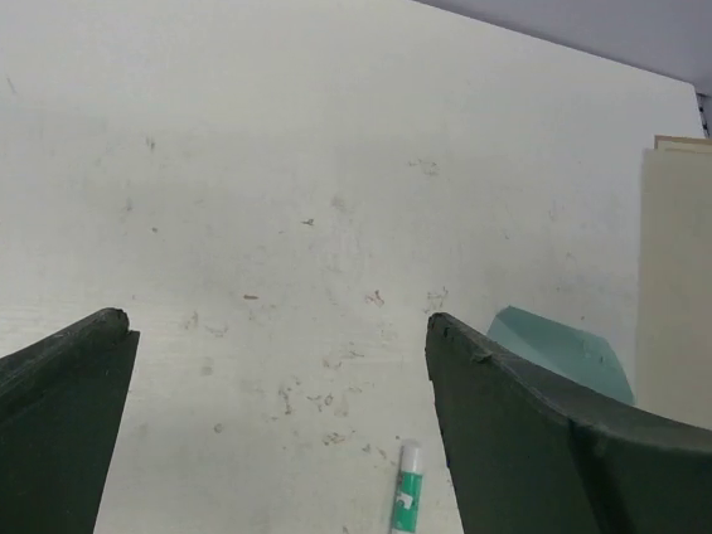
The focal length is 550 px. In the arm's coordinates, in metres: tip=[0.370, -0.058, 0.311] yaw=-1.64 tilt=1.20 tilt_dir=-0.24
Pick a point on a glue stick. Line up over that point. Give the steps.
Glue stick: pixel (407, 486)
Spot straight below the gripper: (130, 382)
Offset right in the picture ≈ 0.237 m
Offset up in the picture ≈ -0.080 m
Picture right, in the arm's axes = (cos(yaw), sin(yaw)) = (cos(-1.64), sin(-1.64)) = (-0.069, -0.998)
Picture up, in the arm's axes = (-sin(yaw), cos(yaw)) = (0.998, -0.069)
Move = offset right · picture right + offset up · picture up = 0.237 · (-0.069, -0.998) + (-0.080) · (0.998, -0.069) = (-0.096, -0.231) m
Goal = tip + move = (0.370, -0.058) + (-0.096, -0.231) = (0.274, -0.289) m
Length of the move = √((-0.096)² + (-0.231)²) = 0.250 m
Lined up already (within 0.02 m)? 0.250 ≥ 0.02, so no
